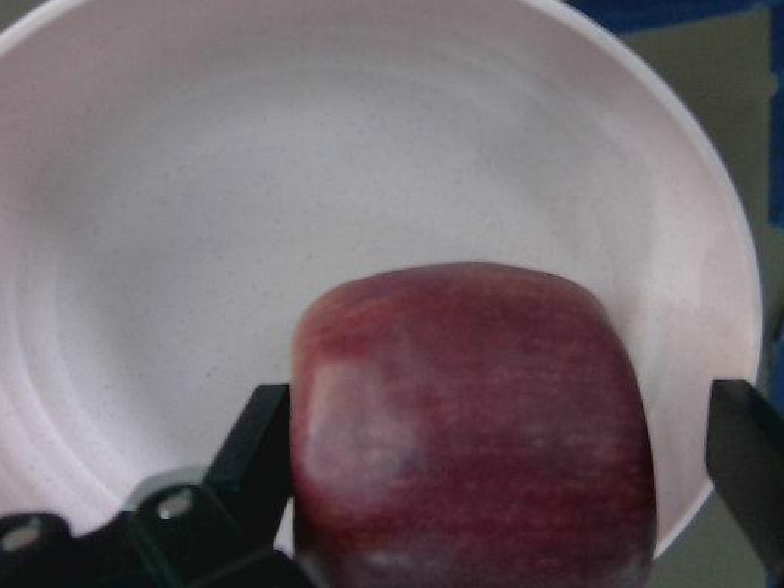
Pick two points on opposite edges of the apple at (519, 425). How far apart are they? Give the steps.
Real size ≈ 6.4 cm
Edge pixels: (291, 425), (646, 425)
Apparent size = 646 - 291 = 355 px
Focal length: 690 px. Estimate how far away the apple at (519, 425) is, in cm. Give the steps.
Depth = focal length * real size / apparent size = 690 * 6.4 / 355 = 12.4 cm
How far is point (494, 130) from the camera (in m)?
0.157
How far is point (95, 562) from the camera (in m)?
0.095
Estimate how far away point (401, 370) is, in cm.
11.9
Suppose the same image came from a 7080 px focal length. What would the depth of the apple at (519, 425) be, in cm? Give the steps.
Depth = focal length * real size / apparent size = 7080 * 6.4 / 355 = 127.6 cm
